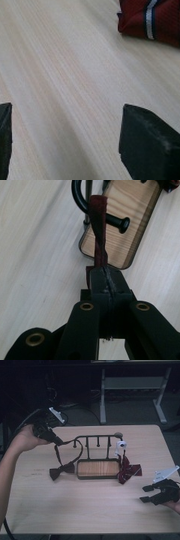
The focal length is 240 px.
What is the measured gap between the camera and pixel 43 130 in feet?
0.518

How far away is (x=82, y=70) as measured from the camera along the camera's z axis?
179mm

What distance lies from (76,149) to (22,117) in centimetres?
4.4

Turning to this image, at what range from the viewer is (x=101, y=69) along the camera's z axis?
0.589ft

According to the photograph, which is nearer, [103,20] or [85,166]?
[85,166]

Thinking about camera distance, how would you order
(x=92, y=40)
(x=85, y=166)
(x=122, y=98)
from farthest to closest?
1. (x=92, y=40)
2. (x=122, y=98)
3. (x=85, y=166)

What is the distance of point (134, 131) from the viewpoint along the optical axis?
0.303 ft

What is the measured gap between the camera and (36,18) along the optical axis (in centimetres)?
20.0

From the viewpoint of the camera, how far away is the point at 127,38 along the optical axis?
0.192 meters

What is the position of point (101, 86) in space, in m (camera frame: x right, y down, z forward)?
(0.007, -0.002, 0.173)

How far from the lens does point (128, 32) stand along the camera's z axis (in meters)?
0.185

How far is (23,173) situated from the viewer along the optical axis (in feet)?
0.474

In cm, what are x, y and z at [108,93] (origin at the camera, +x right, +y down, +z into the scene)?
(1.2, 0.2, 17.1)

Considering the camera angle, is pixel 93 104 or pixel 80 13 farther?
pixel 80 13

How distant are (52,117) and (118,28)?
84 millimetres

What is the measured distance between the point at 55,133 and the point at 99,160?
1.33 inches

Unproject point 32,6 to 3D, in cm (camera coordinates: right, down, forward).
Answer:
(-5.1, -7.4, 20.6)

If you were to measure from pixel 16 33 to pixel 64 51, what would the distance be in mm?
45

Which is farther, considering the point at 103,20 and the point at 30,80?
the point at 103,20

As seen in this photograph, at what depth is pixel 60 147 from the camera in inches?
6.03

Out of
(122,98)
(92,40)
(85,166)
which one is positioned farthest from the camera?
(92,40)

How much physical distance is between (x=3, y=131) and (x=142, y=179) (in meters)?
0.052

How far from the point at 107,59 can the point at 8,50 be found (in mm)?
79
